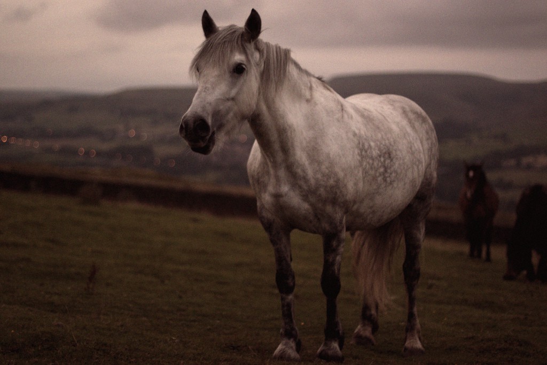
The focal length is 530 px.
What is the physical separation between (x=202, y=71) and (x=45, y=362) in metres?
3.05

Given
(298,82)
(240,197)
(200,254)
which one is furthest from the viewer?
(240,197)

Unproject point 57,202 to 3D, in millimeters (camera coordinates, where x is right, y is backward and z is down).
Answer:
(-7775, -19156, 730)

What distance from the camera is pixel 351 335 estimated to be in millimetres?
7383

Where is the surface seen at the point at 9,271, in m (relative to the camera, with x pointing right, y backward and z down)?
(-4.48, -9.02, 1.50)

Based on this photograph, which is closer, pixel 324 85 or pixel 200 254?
pixel 324 85

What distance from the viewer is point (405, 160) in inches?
246

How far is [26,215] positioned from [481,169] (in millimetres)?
13095

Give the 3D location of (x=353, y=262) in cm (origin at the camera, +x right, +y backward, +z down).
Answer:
(109, -722, 108)

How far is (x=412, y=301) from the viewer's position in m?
6.96

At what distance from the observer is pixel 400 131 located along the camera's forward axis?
649cm

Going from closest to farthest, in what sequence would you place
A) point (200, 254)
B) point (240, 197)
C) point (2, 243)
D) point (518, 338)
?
1. point (518, 338)
2. point (2, 243)
3. point (200, 254)
4. point (240, 197)

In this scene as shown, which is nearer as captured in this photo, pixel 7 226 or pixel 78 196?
pixel 7 226

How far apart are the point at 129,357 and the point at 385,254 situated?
139 inches

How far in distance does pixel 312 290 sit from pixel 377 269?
347 centimetres

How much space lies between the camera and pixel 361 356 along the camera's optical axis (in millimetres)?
6141

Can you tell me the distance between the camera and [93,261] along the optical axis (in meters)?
10.8

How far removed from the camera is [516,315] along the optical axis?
8.75 meters

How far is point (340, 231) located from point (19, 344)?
338cm

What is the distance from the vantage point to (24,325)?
5.70 metres

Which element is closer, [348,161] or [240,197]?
[348,161]

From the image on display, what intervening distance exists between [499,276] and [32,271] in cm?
1065

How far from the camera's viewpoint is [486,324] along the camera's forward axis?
8047mm
